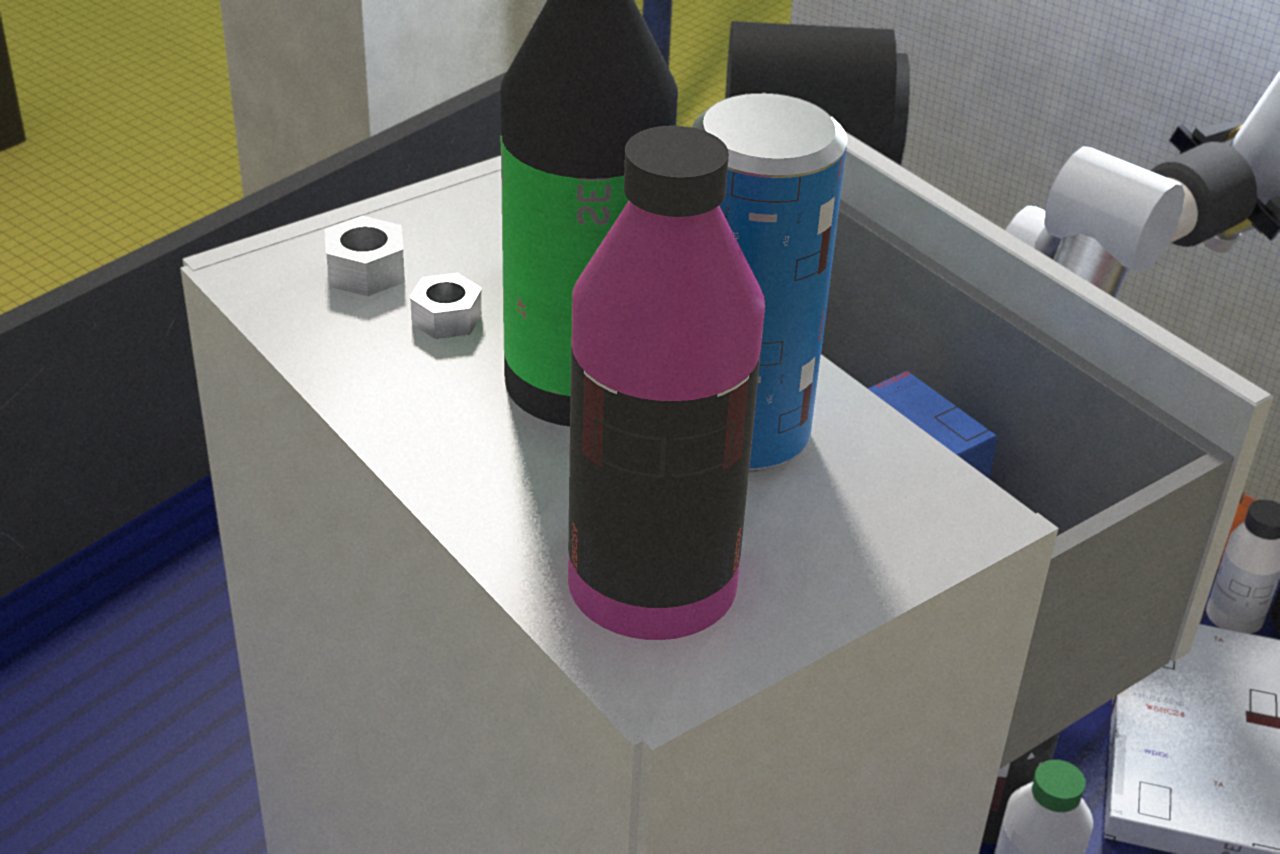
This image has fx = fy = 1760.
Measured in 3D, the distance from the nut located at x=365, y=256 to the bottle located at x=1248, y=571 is 31.9 in.
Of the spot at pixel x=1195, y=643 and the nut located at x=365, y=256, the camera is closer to the nut located at x=365, y=256.
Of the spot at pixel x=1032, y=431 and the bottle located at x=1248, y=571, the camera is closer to the spot at pixel x=1032, y=431.
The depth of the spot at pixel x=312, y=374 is 27.5 in.
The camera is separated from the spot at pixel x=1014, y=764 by 43.7 in.
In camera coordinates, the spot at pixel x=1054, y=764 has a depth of 42.2 in.
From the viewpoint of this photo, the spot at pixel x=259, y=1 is 82.4 in away.
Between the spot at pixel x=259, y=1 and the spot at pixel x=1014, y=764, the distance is 55.1 in.
